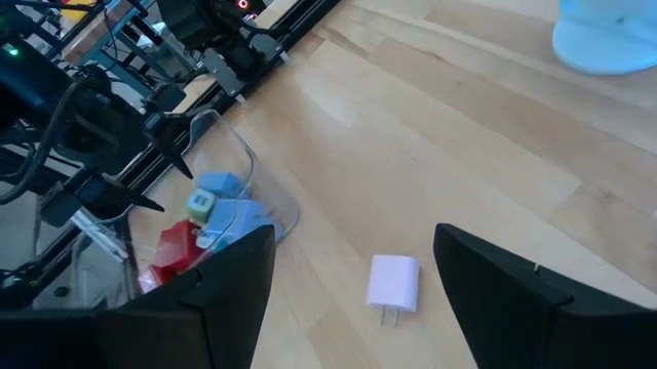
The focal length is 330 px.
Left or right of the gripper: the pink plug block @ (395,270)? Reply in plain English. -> With respect to the fingers, the pink plug block @ (395,270) is located on the right.
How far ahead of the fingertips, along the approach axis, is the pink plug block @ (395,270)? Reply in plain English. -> Only counting the approach direction, the pink plug block @ (395,270) is forward of the fingertip plane by 155 millimeters.
